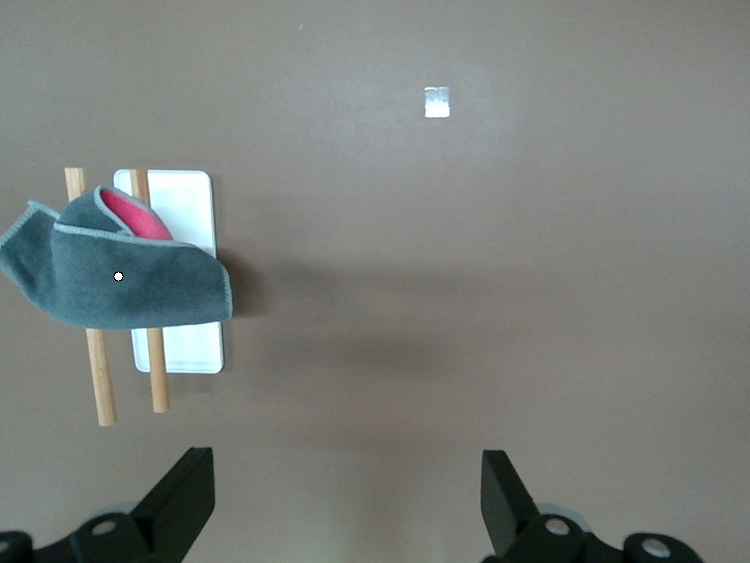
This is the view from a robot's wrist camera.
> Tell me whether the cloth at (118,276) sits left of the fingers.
Yes.
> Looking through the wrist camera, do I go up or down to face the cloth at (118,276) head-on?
Looks like up.
